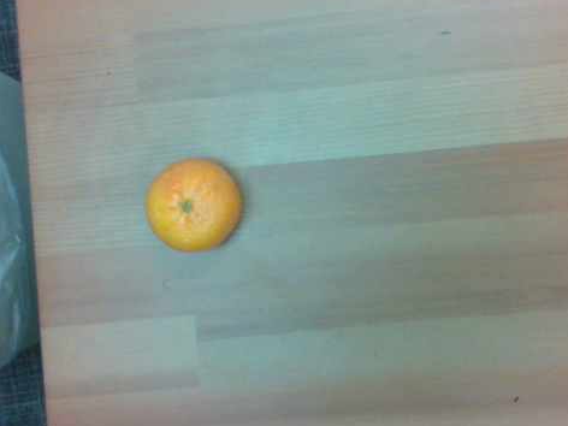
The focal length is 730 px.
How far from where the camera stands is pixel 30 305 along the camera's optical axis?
23.50 inches

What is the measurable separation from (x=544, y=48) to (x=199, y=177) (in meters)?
0.21

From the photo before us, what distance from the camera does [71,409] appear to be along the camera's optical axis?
0.43 meters

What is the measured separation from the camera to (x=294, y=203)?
426mm

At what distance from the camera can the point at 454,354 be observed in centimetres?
41.9

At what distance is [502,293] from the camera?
41.8cm

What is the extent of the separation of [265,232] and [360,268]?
0.195 feet

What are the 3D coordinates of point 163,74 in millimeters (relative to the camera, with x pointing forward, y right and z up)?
(432, -71, 82)

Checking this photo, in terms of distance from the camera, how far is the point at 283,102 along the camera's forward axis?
0.43 metres

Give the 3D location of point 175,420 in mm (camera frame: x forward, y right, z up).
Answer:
(430, -63, -120)

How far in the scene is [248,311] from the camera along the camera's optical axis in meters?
0.43

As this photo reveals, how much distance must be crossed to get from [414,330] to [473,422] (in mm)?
62

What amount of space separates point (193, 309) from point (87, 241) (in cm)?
7.4

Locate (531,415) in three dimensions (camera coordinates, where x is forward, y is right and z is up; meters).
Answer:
(0.416, 0.140, -0.115)

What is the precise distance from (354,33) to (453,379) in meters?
0.21

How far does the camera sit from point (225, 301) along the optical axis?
16.88 inches

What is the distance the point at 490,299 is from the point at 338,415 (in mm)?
110

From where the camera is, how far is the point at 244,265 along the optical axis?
1.404 feet
